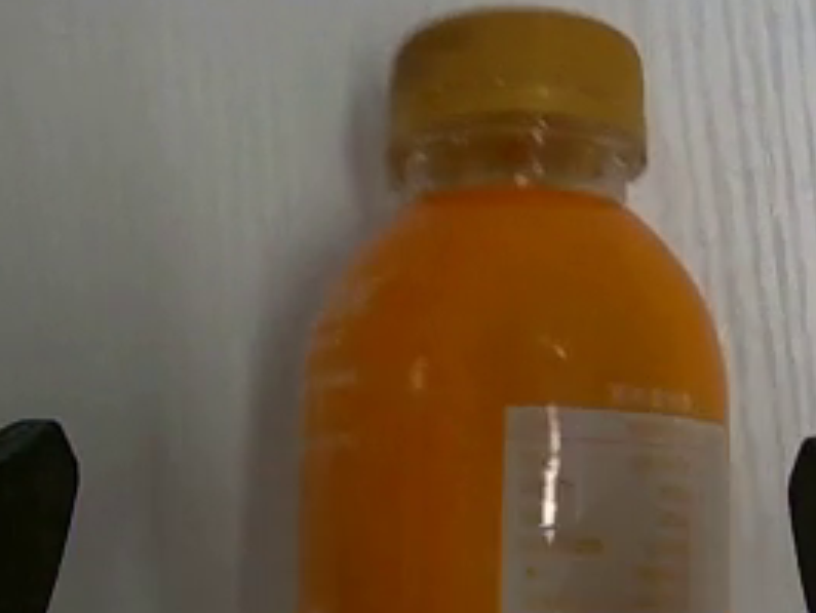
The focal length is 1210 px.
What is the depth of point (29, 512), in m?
0.14
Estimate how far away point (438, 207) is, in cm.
16.9
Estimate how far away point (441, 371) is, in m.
0.16
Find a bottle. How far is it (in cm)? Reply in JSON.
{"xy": [515, 485], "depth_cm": 15.1}
